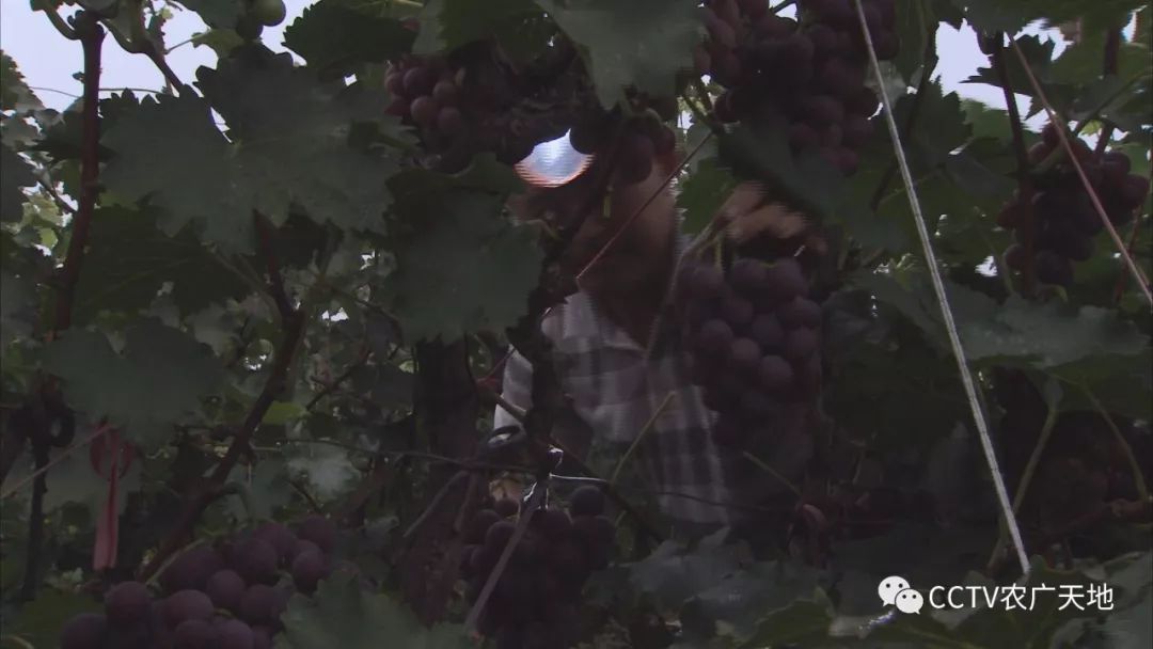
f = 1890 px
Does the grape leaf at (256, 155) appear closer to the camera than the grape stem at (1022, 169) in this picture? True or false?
true

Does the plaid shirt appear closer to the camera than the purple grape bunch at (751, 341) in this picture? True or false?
false

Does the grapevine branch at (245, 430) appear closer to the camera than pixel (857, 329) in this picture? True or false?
true

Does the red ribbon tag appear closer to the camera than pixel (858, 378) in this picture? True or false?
true

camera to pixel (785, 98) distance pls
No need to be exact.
1.6 m

